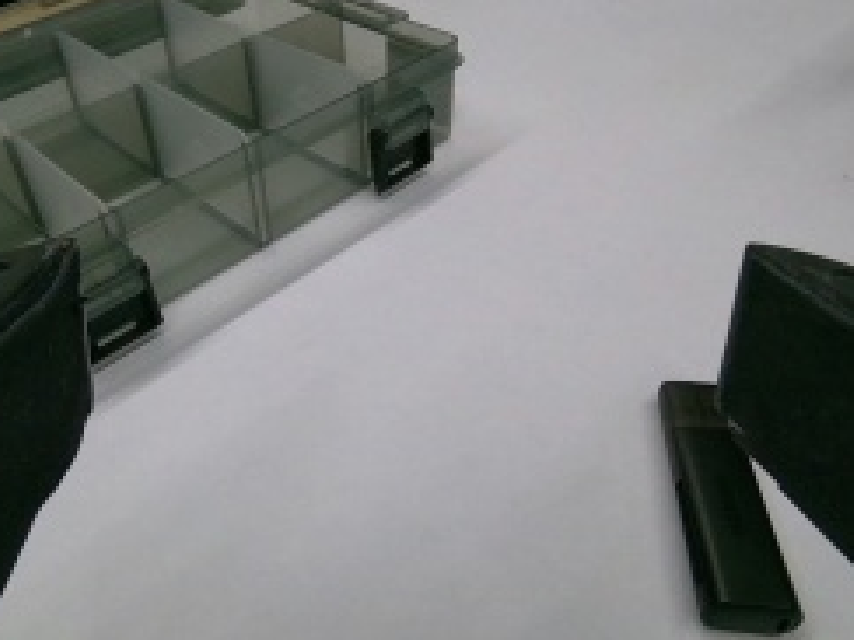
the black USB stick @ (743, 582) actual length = 6.0cm.
